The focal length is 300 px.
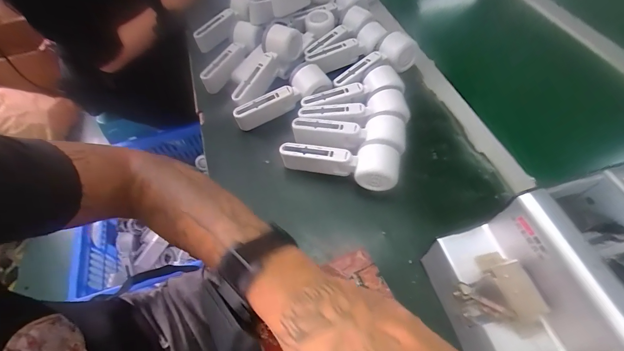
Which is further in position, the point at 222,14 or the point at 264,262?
the point at 222,14

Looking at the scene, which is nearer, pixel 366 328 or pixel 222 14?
pixel 366 328

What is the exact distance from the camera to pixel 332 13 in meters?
0.581

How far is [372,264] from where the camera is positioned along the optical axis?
339mm

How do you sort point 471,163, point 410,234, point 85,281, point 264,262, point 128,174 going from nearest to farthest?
1. point 264,262
2. point 128,174
3. point 410,234
4. point 471,163
5. point 85,281

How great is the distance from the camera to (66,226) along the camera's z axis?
0.276 meters

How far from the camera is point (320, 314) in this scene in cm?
20.6

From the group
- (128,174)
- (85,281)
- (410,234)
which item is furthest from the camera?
(85,281)

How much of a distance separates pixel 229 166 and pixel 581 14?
1.331 m

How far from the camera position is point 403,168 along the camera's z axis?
43.1cm

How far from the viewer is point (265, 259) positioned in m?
0.236

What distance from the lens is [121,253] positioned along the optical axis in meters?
0.873

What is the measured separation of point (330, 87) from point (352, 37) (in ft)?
0.436

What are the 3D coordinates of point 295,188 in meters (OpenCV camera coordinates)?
(-0.025, 0.020, 0.455)

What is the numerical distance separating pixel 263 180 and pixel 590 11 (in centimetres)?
130.7

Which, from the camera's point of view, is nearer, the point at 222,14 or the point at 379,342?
the point at 379,342

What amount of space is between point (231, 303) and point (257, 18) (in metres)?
0.511

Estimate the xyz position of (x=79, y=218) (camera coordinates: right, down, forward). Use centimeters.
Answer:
(-21.5, 4.0, 27.7)

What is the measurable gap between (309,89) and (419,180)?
21.9cm

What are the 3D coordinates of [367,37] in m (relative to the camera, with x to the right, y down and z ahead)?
(0.098, -0.245, 0.529)

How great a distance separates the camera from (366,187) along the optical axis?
41.7 cm

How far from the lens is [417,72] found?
1.707 feet

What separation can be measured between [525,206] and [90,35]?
34.10 inches
